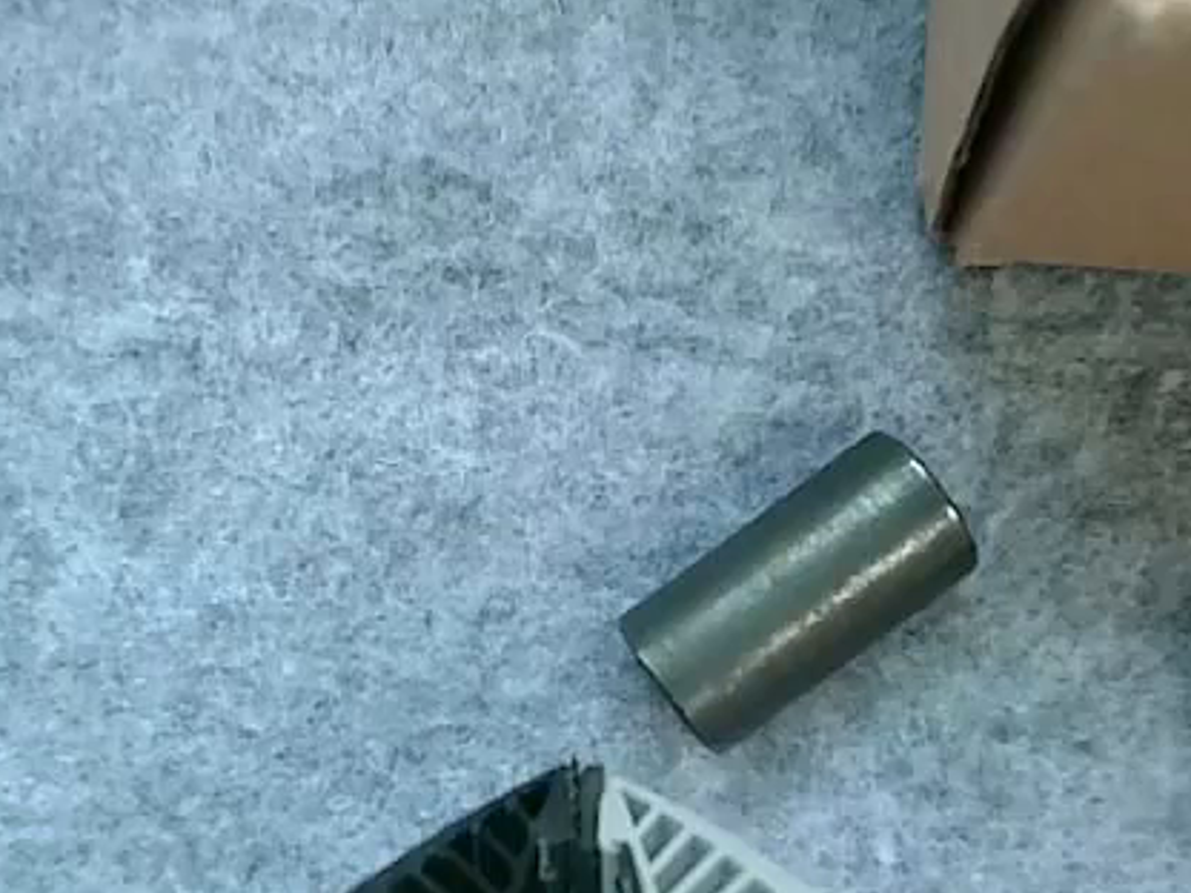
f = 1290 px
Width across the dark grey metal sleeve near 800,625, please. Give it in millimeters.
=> Maybe 17 millimeters.
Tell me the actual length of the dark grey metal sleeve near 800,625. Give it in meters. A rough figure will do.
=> I'd say 0.03 meters.
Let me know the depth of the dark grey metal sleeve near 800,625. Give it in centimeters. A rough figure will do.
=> Approximately 12 centimeters.
